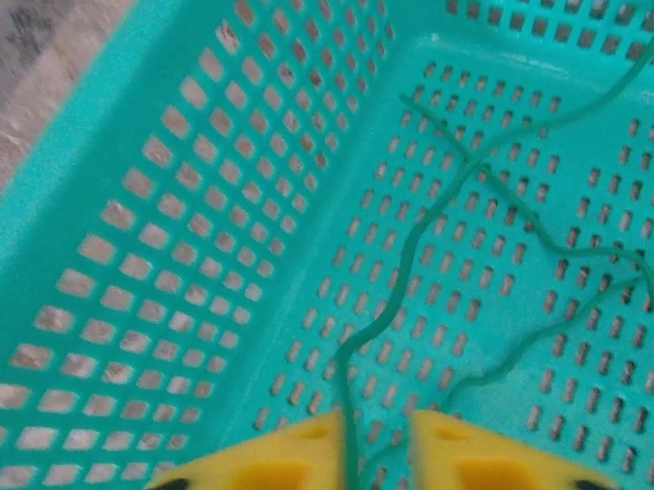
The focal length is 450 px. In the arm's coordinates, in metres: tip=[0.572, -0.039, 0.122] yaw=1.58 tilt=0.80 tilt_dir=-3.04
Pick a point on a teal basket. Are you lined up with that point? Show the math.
Teal basket: pixel (205, 221)
Spot straight below the gripper: (403, 432)
Gap right in the image ~ -0.065 m
Gap up in the image ~ 0.071 m
Image right, in the arm's axes = (cos(yaw), sin(yaw)) = (cos(1.58), sin(1.58)) = (-0.009, 1.000)
Image up, in the arm's axes = (-sin(yaw), cos(yaw)) = (-1.000, -0.009)
Move = gap right * image right + gap up * image up = -0.065 * (-0.009, 1.000) + 0.071 * (-1.000, -0.009) = (-0.070, -0.066) m
Target = tip + move = (0.572, -0.039) + (-0.070, -0.066) = (0.502, -0.105) m
Distance to move = sqrt((-0.070)**2 + (-0.066)**2) = 0.096 m
Lined up (within 0.02 m)? 0.096 >= 0.02, so no
